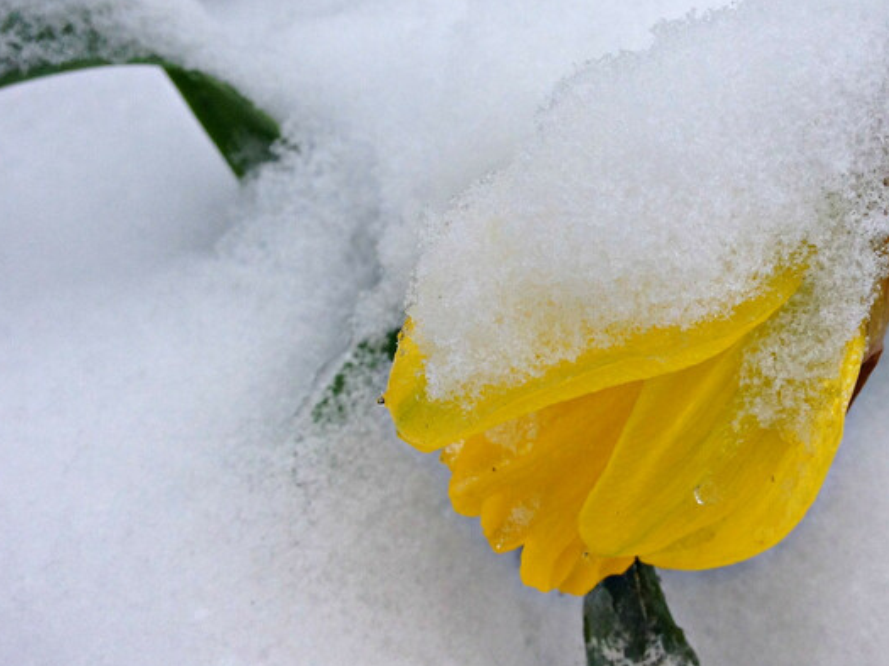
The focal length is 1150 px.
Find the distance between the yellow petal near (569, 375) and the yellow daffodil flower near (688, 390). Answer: Looks like 1.2 cm.
